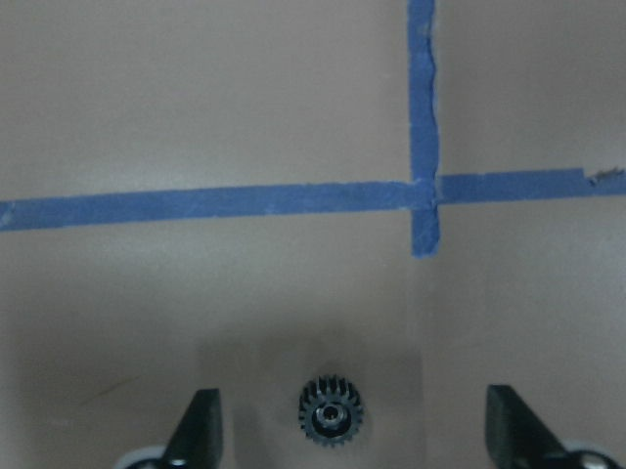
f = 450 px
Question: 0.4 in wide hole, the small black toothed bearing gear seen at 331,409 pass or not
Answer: No.

